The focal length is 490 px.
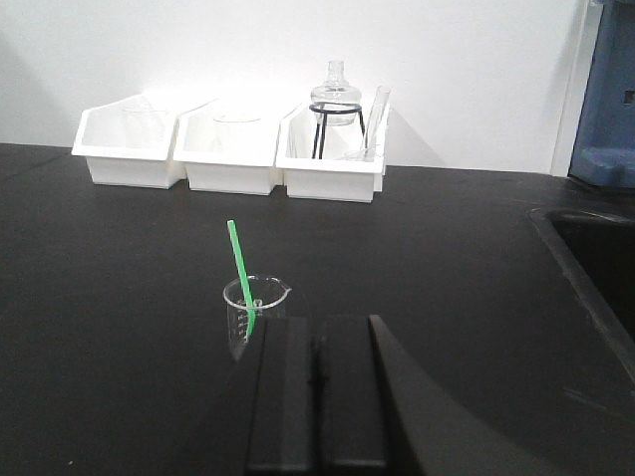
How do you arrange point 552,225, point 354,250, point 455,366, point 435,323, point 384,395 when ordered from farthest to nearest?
point 552,225
point 354,250
point 435,323
point 455,366
point 384,395

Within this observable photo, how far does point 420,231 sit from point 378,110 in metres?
0.24

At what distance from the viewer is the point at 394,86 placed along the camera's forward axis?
2.765 feet

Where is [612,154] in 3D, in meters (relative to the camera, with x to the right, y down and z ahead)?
(0.465, -0.132, 0.782)

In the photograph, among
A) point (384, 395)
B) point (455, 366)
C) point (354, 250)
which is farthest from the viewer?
point (354, 250)

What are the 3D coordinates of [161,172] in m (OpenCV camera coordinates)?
(-0.237, -0.100, 0.750)

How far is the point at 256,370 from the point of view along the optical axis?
94 millimetres

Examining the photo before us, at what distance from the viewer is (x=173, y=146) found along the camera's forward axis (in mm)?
738

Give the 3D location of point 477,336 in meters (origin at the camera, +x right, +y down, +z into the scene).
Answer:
(0.138, 0.085, 0.431)

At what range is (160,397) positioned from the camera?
35.8 cm

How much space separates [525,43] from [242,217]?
53.1 cm

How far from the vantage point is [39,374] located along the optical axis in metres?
0.38

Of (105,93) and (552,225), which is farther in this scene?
(105,93)

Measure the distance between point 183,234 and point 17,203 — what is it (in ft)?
0.90

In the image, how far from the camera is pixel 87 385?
1.208 feet

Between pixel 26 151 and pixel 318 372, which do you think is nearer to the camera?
pixel 318 372

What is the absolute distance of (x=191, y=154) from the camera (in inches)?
28.29

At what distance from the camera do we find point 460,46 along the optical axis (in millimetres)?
801

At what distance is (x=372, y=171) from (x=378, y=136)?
58mm

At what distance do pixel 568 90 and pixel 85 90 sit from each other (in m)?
0.86

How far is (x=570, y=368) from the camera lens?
0.40 m

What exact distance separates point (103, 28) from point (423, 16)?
1.852 feet

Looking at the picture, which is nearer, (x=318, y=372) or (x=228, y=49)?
(x=318, y=372)
